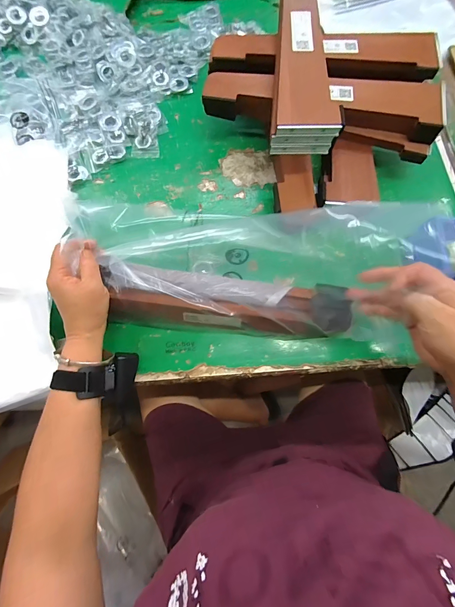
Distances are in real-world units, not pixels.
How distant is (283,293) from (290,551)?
265mm

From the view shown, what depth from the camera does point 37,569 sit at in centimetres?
25.3

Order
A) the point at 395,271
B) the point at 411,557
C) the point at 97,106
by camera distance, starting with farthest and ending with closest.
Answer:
the point at 97,106
the point at 395,271
the point at 411,557

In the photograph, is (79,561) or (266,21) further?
(266,21)

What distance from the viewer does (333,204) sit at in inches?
17.68

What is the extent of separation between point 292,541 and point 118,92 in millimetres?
700

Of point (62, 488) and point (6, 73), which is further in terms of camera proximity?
point (6, 73)

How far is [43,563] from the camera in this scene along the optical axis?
257 millimetres

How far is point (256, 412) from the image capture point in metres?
0.965

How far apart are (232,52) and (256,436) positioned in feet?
2.185

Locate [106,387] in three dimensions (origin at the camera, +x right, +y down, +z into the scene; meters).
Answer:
(-0.151, 0.104, 0.370)

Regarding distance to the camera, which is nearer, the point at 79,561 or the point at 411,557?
the point at 411,557

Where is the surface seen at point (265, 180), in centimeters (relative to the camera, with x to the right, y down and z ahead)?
(6.4, -21.0, 51.0)

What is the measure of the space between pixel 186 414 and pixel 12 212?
1.593 ft

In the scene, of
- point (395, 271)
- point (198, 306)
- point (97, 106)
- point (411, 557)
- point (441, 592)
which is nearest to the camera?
point (441, 592)

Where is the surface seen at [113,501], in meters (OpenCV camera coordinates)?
(-0.320, 0.550, 0.836)

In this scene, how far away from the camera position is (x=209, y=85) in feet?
1.480

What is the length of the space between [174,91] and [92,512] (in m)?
0.664

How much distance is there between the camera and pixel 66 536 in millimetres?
276

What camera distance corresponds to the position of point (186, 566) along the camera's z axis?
0.811 feet

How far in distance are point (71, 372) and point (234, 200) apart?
355mm

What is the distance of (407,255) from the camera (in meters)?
0.390

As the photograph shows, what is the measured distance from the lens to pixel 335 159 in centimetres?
46.8
